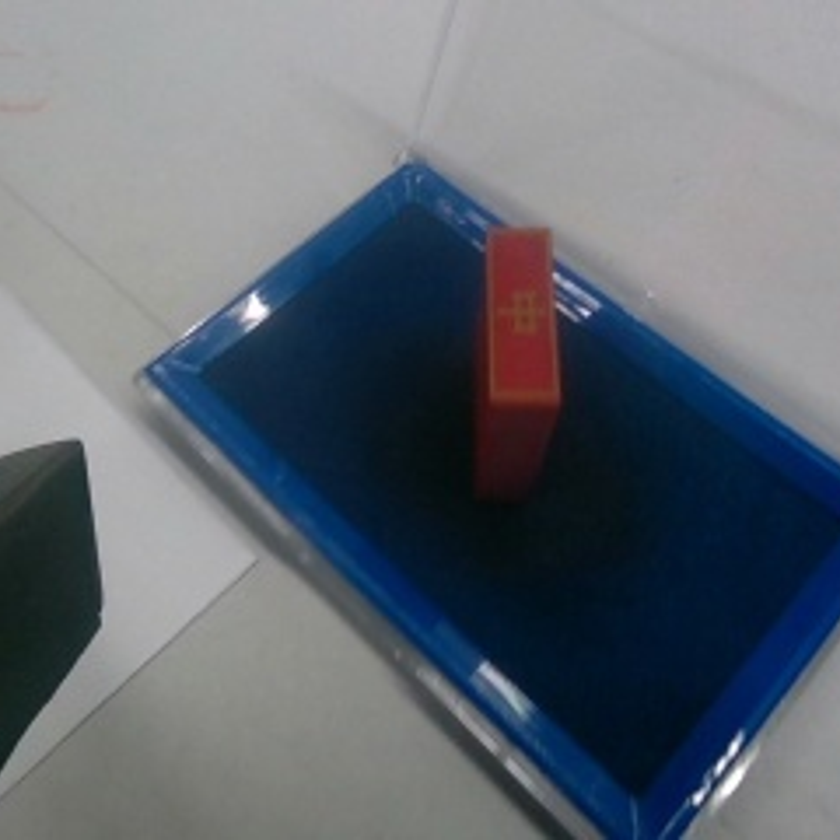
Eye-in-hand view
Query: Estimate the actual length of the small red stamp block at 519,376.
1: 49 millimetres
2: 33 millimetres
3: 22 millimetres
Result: 1
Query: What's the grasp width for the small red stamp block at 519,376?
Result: 12 millimetres
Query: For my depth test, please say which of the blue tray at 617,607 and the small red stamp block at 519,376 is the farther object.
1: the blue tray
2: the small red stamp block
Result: 1
